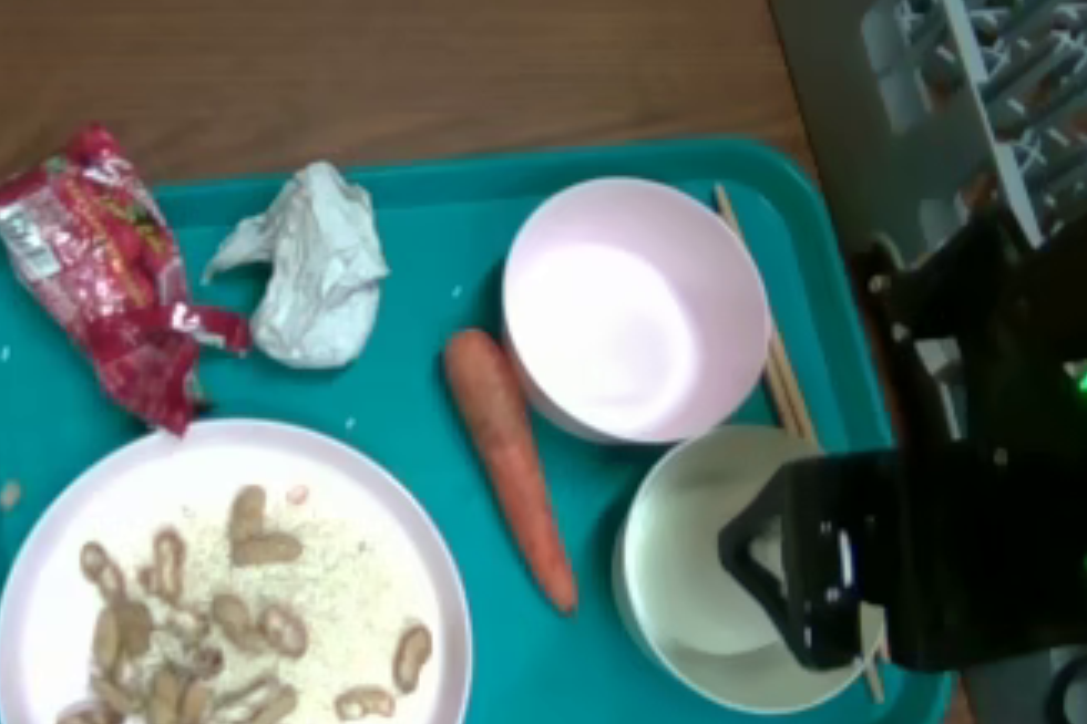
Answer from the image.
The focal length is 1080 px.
Can you estimate how far the white bowl @ 629,283 is from the red wrapper @ 74,217?
a. 137 millimetres
b. 77 millimetres
c. 244 millimetres
c
In this image, is the white bowl @ 629,283 narrower than 300 millimetres?
a. Yes
b. No
a
What's the range from the camera to the carrot?
a. 461 millimetres
b. 1019 millimetres
c. 310 millimetres
d. 686 millimetres
a
